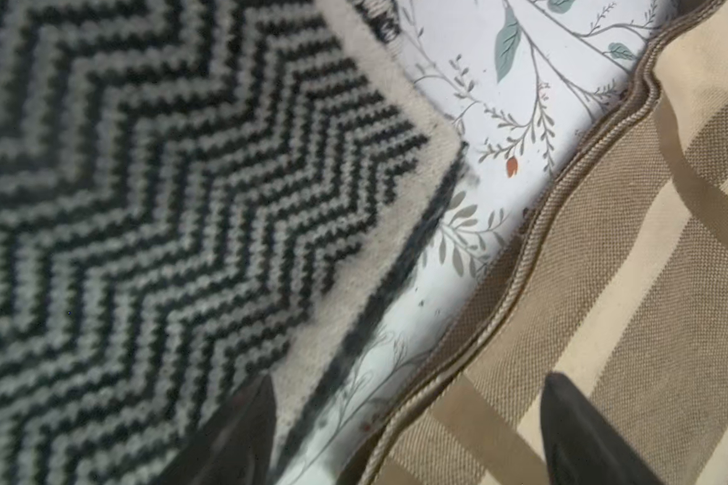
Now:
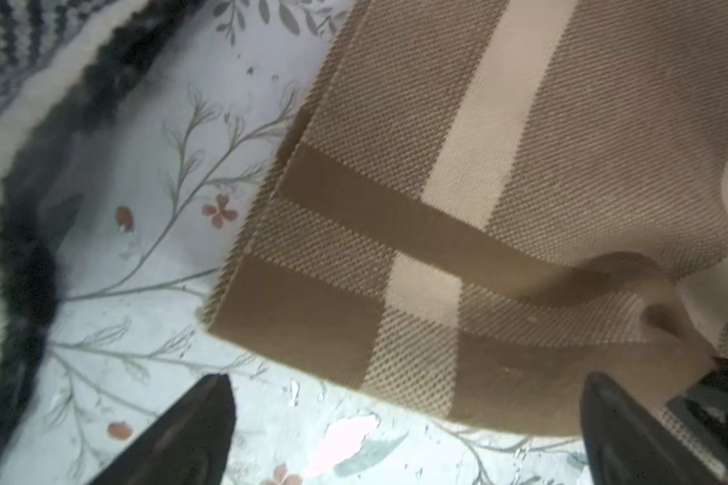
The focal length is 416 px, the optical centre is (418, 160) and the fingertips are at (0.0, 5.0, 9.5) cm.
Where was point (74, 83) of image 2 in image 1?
[335, 350]
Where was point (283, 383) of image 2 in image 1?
out of view
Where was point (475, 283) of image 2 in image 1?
out of view
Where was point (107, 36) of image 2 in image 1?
[363, 302]
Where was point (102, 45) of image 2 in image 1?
[359, 311]
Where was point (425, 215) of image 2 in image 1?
[515, 444]
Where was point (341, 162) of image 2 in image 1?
[478, 389]
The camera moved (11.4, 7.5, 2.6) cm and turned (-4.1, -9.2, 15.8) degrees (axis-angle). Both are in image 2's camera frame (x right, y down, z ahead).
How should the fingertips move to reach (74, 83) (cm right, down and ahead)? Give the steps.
Same point in image 1: (335, 350)
Lens distortion: small
With the camera's turn undone = (335, 350) rotated by (4.1, 9.2, -15.8) degrees = (452, 320)
Disparity in x = 452 - 74 = 378 px
Pixels from centre = 452 - 418 = 34 px
Depth = (focal length * move right - pixels from centre * move ahead) / disparity = (416 * 11.4 - 34 * 2.6) / 378 = (4742.4 - 88.4) / 378 = 4654 / 378 = 12.3 cm
Right of the camera: about -10.1 cm
Down from the camera: about -2.1 cm
Offset = (right, down, depth) - fingertips = (-10.1, -2.1, 12.3) - (0.0, 5.0, 9.5) = (-10.1, -7.1, 2.8) cm
Between the fingers? no
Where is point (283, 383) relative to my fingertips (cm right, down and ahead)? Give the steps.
Same point in image 1: out of view, so can't triangulate
Depth: about 16.0 cm
Right of the camera: about -5.1 cm
Down from the camera: about 8.0 cm
Offset = (right, down, depth) - fingertips = (-5.1, 8.0, 16.0) - (0.0, 5.0, 9.5) = (-5.1, 3.0, 6.5) cm
Between the fingers? no
